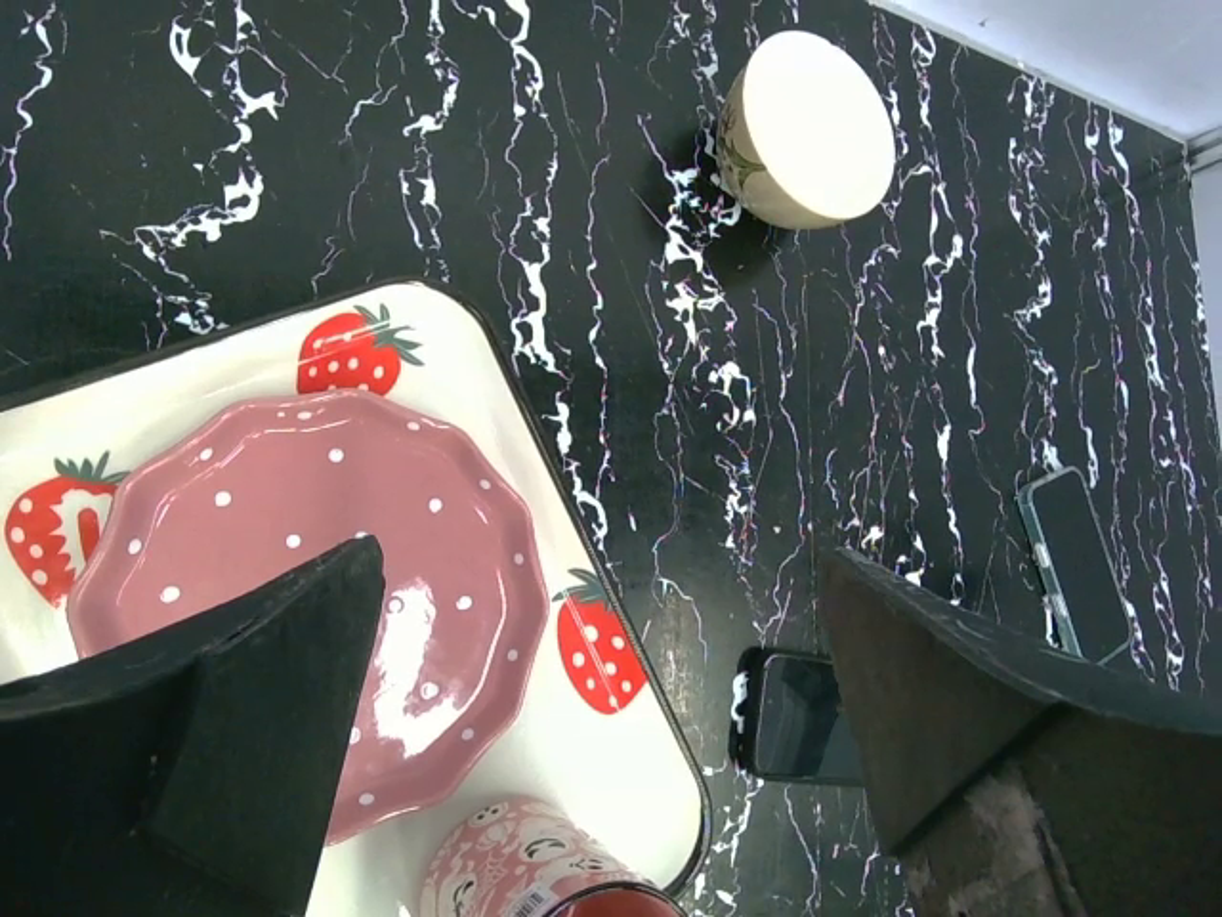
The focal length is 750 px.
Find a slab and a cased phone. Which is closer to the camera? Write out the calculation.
Slab: pixel (793, 717), depth ≈ 44.5 cm
Cased phone: pixel (1074, 564), depth ≈ 59.2 cm
Depths: 44.5 < 59.2
Closer: slab
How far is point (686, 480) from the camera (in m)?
0.45
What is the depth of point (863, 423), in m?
0.51
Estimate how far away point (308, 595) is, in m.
0.11
